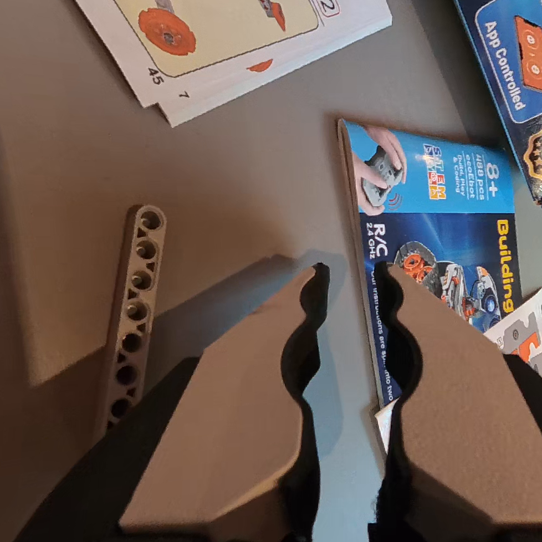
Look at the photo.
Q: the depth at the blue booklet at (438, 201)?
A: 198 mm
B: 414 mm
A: A
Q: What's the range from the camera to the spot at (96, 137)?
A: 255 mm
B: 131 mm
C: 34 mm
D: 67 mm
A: B
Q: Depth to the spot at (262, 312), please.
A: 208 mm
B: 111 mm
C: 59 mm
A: B
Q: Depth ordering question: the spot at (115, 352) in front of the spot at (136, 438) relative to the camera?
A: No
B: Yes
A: A
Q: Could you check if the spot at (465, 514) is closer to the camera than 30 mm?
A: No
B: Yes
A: A
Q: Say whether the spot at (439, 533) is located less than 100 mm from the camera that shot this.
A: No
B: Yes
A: B
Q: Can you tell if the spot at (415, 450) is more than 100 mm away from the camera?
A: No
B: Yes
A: A
